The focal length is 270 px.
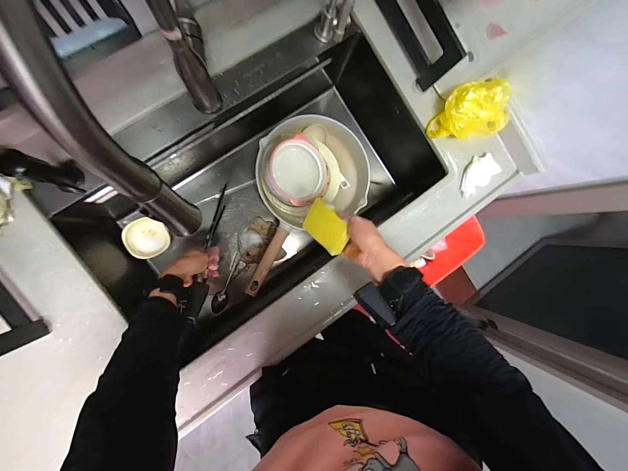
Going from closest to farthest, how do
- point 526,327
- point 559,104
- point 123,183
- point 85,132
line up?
point 85,132 → point 123,183 → point 559,104 → point 526,327

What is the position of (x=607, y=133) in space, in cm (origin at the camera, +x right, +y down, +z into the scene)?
(50.1, -17.4, 46.6)

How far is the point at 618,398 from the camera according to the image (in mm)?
853

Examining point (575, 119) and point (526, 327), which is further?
point (526, 327)

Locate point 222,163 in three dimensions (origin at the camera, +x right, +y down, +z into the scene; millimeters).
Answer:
(-255, -199, 760)

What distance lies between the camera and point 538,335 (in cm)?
118.5

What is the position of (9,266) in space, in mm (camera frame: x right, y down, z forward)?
(-514, 52, 461)

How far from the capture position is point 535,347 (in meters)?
1.111

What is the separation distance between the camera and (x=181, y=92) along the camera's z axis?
0.515m

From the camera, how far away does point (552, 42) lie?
46.9 cm

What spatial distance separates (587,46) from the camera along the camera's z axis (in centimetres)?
44.2

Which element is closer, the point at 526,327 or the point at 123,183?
the point at 123,183

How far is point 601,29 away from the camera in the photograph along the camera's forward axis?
419 mm

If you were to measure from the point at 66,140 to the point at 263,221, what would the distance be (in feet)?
1.966

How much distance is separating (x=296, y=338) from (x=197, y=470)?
1.221 m

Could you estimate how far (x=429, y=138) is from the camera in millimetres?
587

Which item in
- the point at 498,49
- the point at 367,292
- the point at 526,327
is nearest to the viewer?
the point at 367,292

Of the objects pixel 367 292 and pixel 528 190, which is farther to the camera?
pixel 528 190

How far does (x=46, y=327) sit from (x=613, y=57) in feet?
3.331

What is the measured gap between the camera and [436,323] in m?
0.366

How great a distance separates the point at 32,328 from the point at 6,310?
44 mm

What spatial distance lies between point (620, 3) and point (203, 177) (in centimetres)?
83.1

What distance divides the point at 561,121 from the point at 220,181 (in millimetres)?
786
